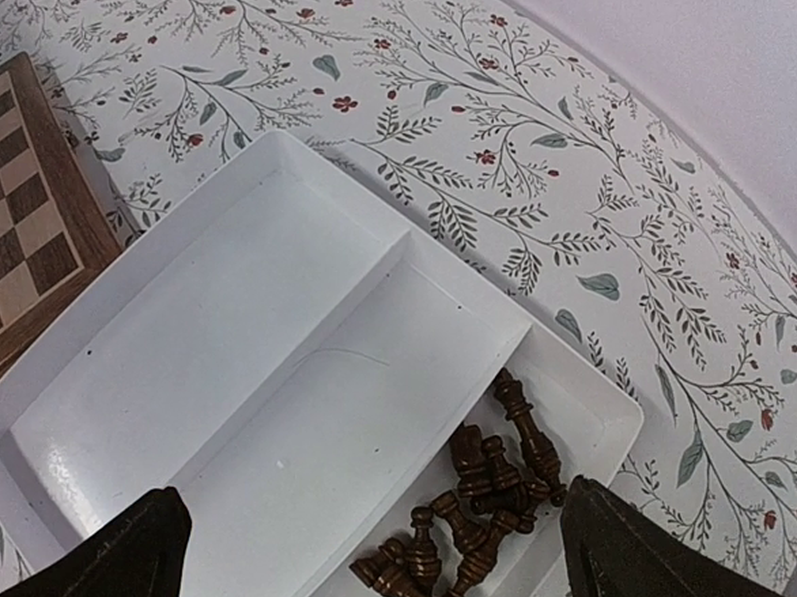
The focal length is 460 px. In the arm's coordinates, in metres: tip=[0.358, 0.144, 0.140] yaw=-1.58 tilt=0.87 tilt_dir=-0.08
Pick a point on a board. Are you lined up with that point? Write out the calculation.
Board: at (21, 238)
Where the gripper would land if it went straight down: (352, 496)
Gap right in the picture ≈ -0.207 m
Gap up in the picture ≈ 0.134 m
Picture right, in the arm's axes = (cos(yaw), sin(yaw)) = (cos(-1.58), sin(-1.58)) = (-0.009, -1.000)
Picture up, in the arm's axes = (-sin(yaw), cos(yaw)) = (1.000, -0.009)
Move = gap right × picture right + gap up × picture up = -0.207 × (-0.009, -1.000) + 0.134 × (1.000, -0.009) = (0.136, 0.206) m
Goal = tip + move = (0.358, 0.144) + (0.136, 0.206) = (0.494, 0.350) m
Distance to move = √(0.136² + 0.206²) = 0.247 m
Lined up (within 0.02 m)? 0.247 ≥ 0.02, so no
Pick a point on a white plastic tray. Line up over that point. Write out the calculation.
White plastic tray: at (278, 358)
Where the gripper would land if it went straight down: (352, 496)
Gap right in the picture ≈ -0.038 m
Gap up in the picture ≈ 0.073 m
Picture right, in the arm's axes = (cos(yaw), sin(yaw)) = (cos(-1.58), sin(-1.58)) = (-0.009, -1.000)
Picture up, in the arm's axes = (-sin(yaw), cos(yaw)) = (1.000, -0.009)
Move = gap right × picture right + gap up × picture up = -0.038 × (-0.009, -1.000) + 0.073 × (1.000, -0.009) = (0.073, 0.037) m
Goal = tip + move = (0.358, 0.144) + (0.073, 0.037) = (0.431, 0.181) m
Distance to move = √(0.073² + 0.037²) = 0.082 m
Lined up before the move (within 0.02 m)? 0.082 ≥ 0.02, so no
